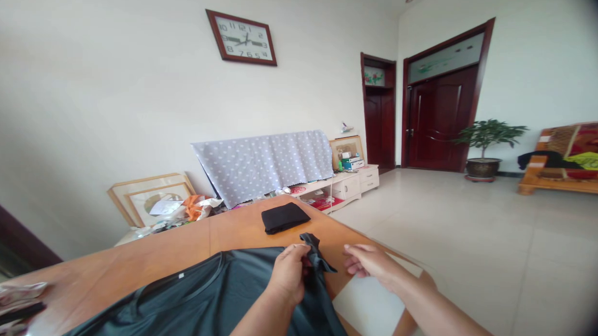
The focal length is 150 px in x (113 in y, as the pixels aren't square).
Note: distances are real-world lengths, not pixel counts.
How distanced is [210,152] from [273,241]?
1.065m

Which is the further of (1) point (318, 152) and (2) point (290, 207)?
(1) point (318, 152)

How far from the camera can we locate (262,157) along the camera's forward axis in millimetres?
1442

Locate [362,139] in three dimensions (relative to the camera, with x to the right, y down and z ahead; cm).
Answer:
(104.2, -61.2, 253.1)

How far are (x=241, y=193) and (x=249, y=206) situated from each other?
60.3 centimetres

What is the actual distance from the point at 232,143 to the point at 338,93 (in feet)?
4.972

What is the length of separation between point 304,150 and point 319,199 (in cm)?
86.1

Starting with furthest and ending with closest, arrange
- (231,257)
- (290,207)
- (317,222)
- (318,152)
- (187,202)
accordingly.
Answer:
1. (318,152)
2. (187,202)
3. (290,207)
4. (317,222)
5. (231,257)

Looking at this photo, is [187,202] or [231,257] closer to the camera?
[231,257]

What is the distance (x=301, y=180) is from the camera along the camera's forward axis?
1717 millimetres

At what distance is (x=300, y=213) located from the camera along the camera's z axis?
0.640 meters

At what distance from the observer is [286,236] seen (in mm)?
545

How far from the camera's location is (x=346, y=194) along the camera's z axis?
192.5 cm

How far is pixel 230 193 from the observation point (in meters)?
1.371

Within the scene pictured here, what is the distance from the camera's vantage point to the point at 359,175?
2.013 m

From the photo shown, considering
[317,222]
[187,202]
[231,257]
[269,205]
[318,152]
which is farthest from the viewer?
[318,152]

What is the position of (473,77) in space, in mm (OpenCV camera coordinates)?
(2117, -1454, 1932)

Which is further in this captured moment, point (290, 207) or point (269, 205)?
point (269, 205)

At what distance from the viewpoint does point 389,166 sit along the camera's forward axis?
357.3cm

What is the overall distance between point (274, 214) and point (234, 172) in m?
0.888

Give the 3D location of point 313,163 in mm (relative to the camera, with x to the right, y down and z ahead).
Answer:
(159, -71, 1729)

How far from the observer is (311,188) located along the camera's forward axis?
5.237ft

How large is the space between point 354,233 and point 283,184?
3.767 ft
